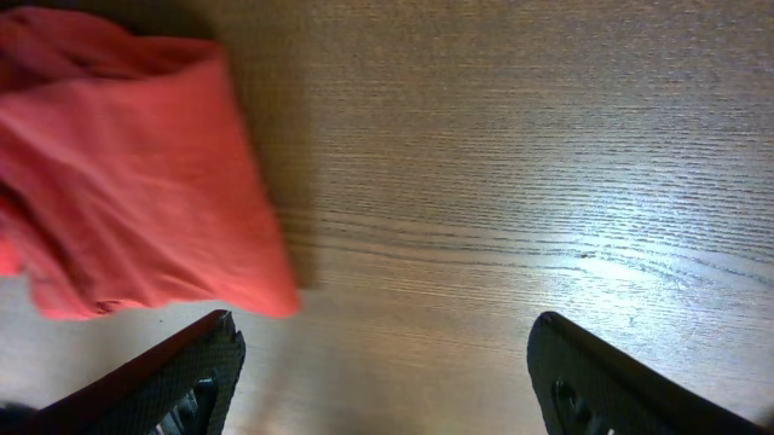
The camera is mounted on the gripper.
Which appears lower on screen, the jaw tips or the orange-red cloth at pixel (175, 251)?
The jaw tips

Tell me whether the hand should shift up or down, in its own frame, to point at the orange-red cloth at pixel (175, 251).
Down

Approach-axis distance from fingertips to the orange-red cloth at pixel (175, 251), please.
127 mm

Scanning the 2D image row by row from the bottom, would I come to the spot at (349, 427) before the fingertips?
Yes

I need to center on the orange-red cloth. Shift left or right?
Left

